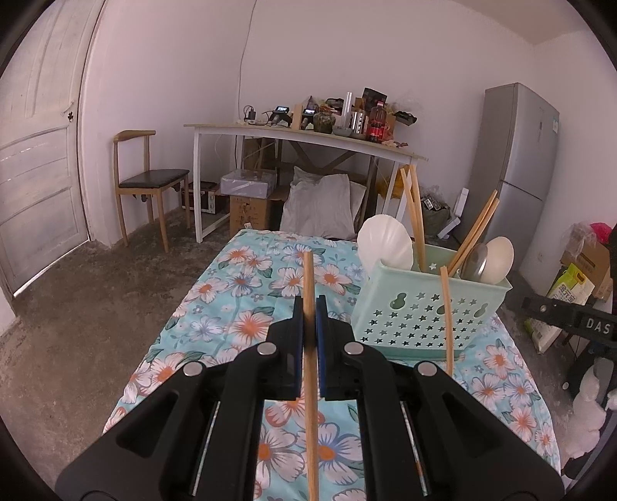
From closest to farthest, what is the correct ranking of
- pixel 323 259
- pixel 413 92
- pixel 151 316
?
pixel 323 259
pixel 151 316
pixel 413 92

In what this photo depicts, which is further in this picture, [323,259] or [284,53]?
[284,53]

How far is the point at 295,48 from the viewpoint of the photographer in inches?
69.40

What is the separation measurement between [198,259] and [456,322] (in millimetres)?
1267

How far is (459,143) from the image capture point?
1818 mm

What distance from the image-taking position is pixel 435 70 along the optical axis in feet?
5.13

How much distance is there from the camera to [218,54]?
1.55m

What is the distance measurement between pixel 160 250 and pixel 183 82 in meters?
1.32

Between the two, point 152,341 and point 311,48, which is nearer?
point 152,341

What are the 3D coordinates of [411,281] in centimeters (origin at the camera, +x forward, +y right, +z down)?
(21.1, 9.7, 3.5)

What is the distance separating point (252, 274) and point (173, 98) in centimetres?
176.2

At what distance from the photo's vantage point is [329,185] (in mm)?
1564

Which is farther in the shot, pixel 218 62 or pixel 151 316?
pixel 218 62

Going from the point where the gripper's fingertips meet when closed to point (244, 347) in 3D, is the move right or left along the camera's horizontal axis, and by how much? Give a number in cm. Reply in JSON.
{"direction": "left", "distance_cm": 7.3}

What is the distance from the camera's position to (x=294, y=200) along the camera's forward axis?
144.2cm

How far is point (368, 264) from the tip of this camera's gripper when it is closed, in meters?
0.12

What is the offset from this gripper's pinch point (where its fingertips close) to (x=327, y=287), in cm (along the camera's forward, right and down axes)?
(23.5, 2.7, 3.0)

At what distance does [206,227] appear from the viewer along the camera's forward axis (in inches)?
58.26

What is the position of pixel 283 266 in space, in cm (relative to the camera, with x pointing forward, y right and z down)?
(39.7, -4.5, 3.5)

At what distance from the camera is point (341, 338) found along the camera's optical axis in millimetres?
87

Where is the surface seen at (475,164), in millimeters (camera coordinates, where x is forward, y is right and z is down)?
(1792, 1605, -787)

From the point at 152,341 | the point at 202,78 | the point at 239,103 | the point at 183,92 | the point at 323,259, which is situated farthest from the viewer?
the point at 239,103

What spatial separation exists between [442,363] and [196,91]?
7.384 ft

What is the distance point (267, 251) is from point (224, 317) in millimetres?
181

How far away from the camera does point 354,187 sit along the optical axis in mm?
1584

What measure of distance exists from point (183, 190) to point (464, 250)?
76.22 inches

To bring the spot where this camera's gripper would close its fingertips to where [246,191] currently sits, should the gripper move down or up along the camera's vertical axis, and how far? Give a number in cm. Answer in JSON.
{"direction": "up", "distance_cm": 34.7}
